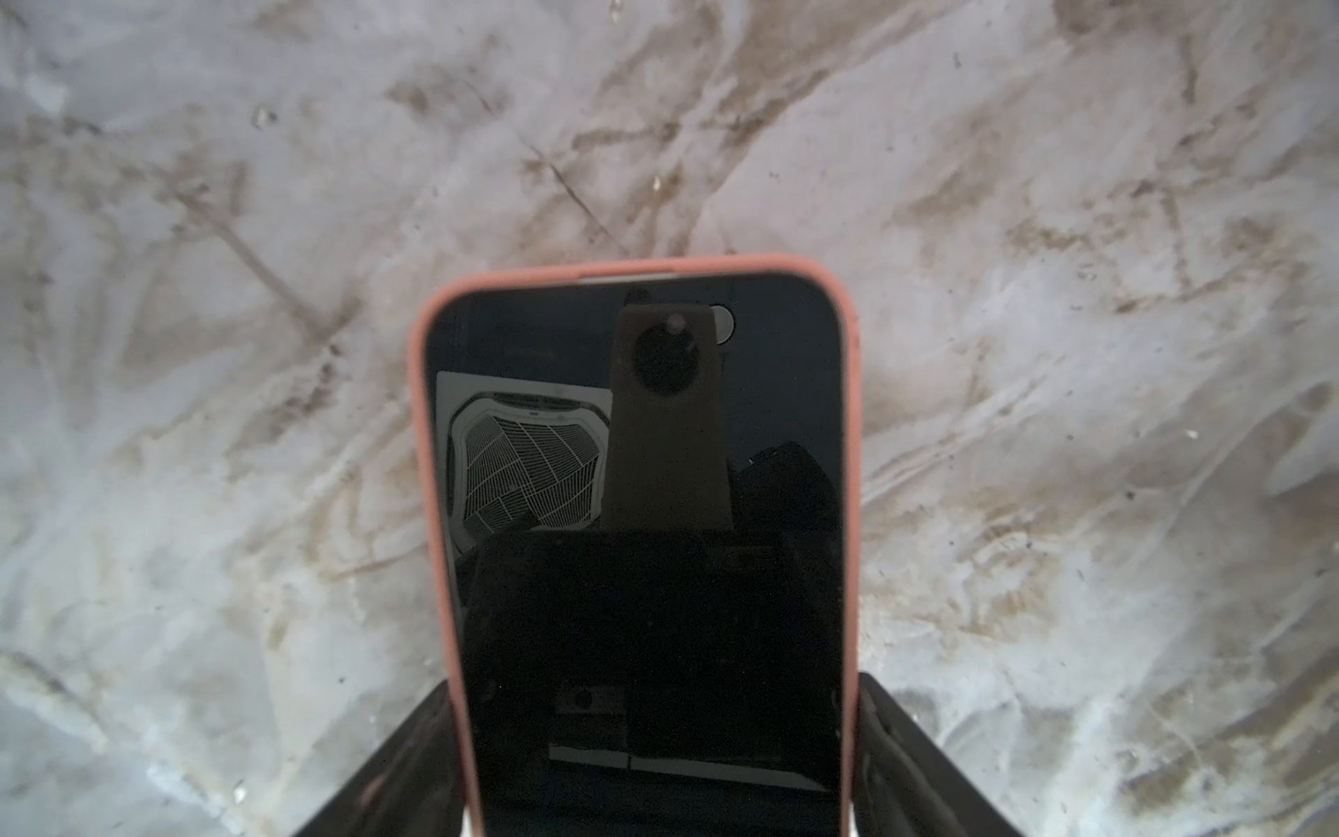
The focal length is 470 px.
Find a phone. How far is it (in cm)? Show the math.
Location: (694, 722)
Endpoints: (430, 552), (858, 543)
Apparent size = √((858 - 430)² + (552 - 543)²) = 428 px
True size ≈ 7.5 cm
Distance = focal length × true size / apparent size = 470 × 7.5 / 428 = 8.2 cm
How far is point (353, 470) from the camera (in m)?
0.091
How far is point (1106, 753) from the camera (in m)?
0.102
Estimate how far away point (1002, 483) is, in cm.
9.2
